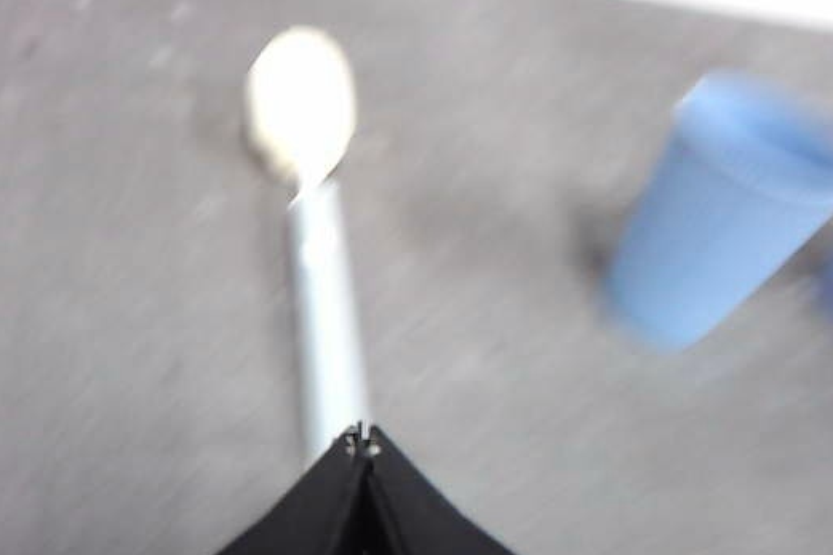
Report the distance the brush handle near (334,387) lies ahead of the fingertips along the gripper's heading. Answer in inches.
That'd be 6.1 in.
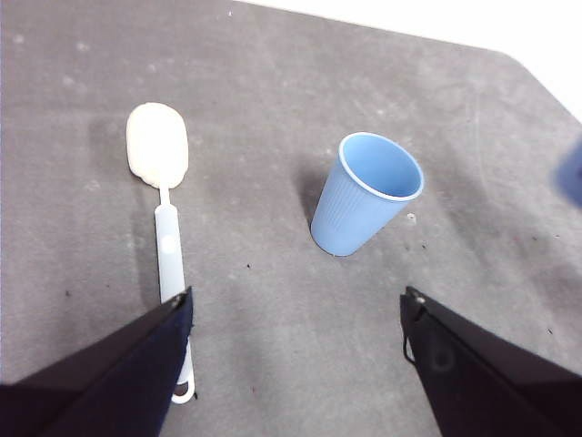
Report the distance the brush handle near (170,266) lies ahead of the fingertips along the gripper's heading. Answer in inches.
That'd be 7.1 in.
